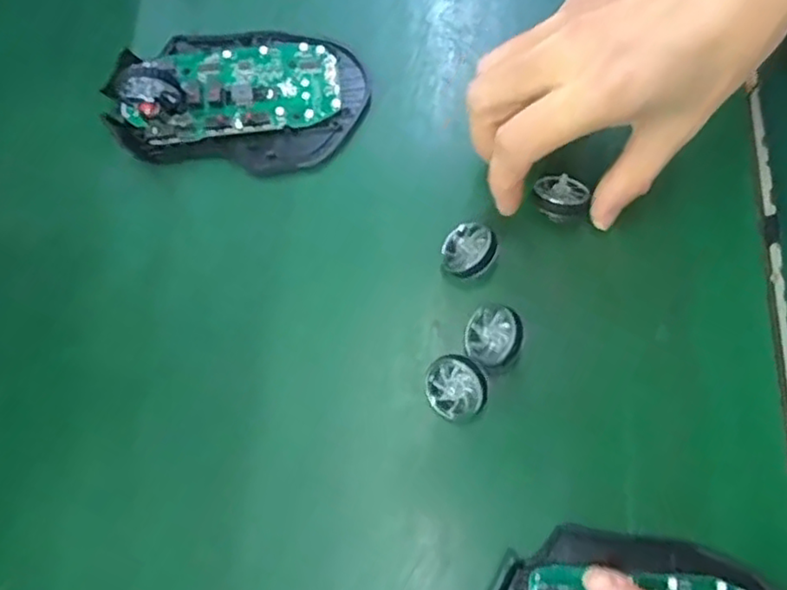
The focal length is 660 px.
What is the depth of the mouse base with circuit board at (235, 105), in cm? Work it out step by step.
Edge pixels: (100, 93), (370, 93)
True size ≈ 12.4 cm
Apparent size = 370 - 100 = 270 px
Depth = focal length · true size / apparent size = 660 · 12.4 / 270 = 30.3 cm
